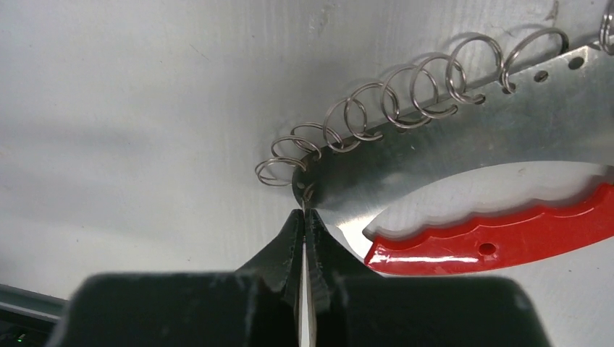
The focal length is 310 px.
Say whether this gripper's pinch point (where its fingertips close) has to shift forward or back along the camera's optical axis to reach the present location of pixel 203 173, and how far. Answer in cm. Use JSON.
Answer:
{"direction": "forward", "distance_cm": 2.0}

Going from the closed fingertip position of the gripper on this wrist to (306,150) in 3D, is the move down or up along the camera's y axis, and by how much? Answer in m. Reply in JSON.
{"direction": "up", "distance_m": 0.030}

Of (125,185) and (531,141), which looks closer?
(531,141)

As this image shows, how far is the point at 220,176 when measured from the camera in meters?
0.168

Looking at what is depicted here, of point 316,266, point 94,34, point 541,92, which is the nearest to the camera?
point 316,266

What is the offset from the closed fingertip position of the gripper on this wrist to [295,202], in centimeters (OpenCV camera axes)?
(-0.5, -0.4, 1.5)

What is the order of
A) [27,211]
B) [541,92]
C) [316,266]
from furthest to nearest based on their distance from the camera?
[27,211], [541,92], [316,266]

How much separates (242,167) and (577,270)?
0.557 ft

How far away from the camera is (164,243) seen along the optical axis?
0.203 meters

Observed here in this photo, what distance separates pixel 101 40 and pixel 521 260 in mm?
224

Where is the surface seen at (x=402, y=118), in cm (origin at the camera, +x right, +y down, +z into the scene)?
(4.0, -2.4, 13.2)

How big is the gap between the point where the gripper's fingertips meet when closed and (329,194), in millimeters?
16

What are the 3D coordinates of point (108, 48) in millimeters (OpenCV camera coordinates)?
(-95, -61, 148)

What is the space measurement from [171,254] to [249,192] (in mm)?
83

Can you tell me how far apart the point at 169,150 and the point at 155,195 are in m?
0.035

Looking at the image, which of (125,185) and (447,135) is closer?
(447,135)

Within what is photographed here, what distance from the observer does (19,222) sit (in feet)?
0.751

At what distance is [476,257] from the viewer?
0.494 feet

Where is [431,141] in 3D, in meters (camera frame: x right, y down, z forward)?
(0.053, -0.015, 0.133)

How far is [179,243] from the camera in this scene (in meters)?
0.200

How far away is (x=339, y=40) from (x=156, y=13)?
8.1 cm

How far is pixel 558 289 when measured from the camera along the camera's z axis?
154mm

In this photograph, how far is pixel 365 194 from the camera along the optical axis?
0.151 m

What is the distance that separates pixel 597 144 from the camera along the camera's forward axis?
0.120 metres

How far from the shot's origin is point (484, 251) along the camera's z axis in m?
0.148

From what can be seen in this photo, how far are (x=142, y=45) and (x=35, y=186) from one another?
139mm
